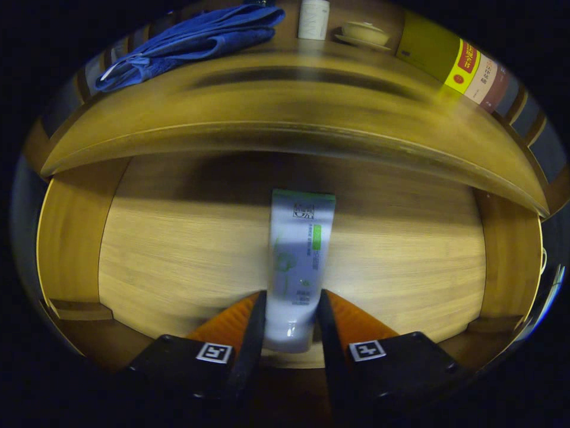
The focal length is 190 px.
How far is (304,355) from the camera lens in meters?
0.129

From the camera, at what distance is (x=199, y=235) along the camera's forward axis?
6.18 inches

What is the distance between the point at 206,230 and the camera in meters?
0.157

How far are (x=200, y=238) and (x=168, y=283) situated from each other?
0.212 ft

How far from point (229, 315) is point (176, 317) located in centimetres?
9.8

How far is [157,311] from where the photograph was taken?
0.476 feet

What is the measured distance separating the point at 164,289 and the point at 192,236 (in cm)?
7.1

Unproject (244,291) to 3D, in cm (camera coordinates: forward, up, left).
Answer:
(14.6, -7.2, 3.4)

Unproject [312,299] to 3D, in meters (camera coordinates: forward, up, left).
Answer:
(0.116, -0.064, -0.018)

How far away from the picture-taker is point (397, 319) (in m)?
0.132

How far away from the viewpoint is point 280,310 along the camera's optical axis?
115 mm

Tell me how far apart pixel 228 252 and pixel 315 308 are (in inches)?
3.34

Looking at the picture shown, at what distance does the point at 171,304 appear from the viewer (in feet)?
0.480

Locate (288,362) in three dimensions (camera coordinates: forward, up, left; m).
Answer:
(0.128, -0.157, -0.001)

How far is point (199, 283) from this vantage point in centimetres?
14.9

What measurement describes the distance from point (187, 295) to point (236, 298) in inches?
1.93

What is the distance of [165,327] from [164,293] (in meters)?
0.048

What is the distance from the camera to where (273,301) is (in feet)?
0.388
